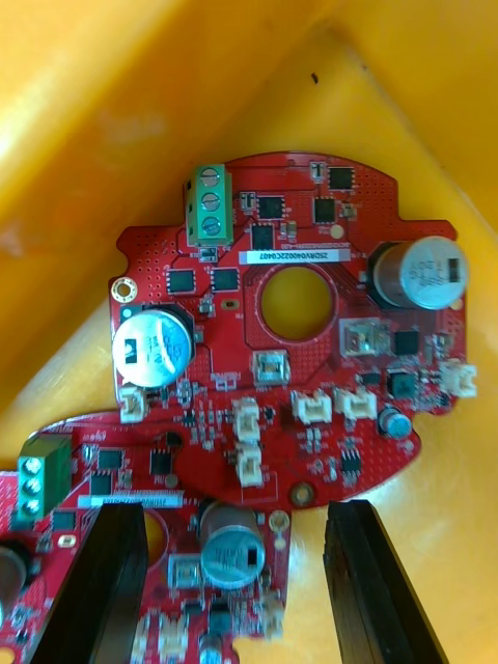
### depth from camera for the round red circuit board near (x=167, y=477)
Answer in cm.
11.2 cm

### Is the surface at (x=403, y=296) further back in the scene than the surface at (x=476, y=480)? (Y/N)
N

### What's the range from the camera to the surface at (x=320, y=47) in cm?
9.6 cm

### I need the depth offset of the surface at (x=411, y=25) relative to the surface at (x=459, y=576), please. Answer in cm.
-5.9 cm

